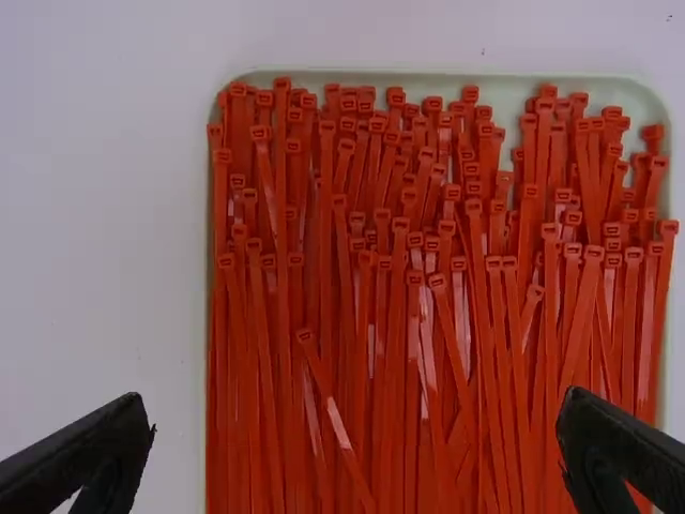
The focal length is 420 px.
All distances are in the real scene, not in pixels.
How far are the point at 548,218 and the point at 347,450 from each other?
0.172 metres

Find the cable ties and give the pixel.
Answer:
(427, 322)

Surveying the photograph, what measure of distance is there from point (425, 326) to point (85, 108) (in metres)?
0.230

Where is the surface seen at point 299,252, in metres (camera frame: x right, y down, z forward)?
(-0.029, -0.005, 0.229)

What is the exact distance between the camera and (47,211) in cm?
23.7

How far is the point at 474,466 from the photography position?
23.5cm

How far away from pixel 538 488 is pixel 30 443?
29.1 cm

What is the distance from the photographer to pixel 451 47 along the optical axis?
24.3cm

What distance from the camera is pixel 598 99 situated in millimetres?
239

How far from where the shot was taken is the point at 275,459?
231mm

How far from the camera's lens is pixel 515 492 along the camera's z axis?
235 mm

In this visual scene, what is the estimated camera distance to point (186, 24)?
24.0 cm

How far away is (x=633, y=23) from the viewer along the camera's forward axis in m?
0.245

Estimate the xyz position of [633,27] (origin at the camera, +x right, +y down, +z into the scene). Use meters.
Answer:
(0.167, -0.138, 0.245)

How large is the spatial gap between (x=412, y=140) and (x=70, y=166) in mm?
196
